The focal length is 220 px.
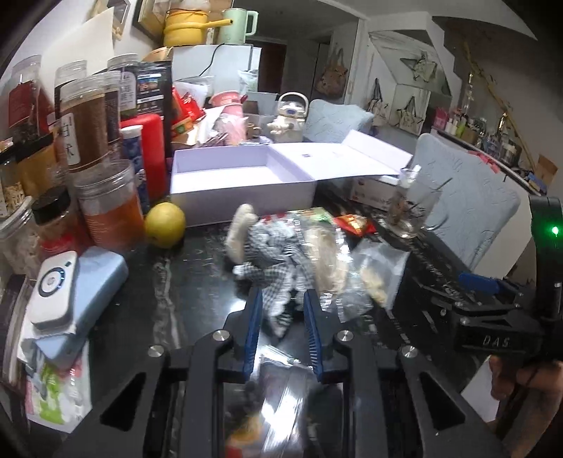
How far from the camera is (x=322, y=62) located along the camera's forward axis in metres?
2.335

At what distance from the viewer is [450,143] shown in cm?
120.6

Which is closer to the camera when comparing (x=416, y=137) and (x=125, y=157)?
(x=125, y=157)

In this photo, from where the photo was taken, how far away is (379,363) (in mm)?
64

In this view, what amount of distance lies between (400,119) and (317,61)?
5.122ft

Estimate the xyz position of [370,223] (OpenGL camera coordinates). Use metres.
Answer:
(0.145, 0.023, -0.326)

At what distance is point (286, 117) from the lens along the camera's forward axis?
1.958 feet

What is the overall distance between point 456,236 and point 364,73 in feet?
6.460

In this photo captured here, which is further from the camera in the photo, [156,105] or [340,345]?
[156,105]

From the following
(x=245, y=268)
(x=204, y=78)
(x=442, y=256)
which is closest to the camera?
(x=245, y=268)

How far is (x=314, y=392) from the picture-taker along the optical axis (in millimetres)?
146

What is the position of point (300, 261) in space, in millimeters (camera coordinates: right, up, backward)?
(19, -22, -201)

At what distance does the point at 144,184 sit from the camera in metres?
0.282

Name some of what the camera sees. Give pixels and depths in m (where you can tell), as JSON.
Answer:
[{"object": "open white box", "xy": [243, 179]}, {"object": "black marble table", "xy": [183, 282], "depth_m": 0.220}, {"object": "yellow fruit", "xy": [165, 225], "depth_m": 0.228}, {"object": "blue case", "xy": [98, 282], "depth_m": 0.160}, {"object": "red canister", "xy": [147, 148], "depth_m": 0.278}]

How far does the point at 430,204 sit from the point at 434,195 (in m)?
0.018

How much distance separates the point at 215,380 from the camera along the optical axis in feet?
0.171

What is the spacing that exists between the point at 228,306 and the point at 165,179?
11.23 inches

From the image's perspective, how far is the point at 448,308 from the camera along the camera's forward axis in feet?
0.375
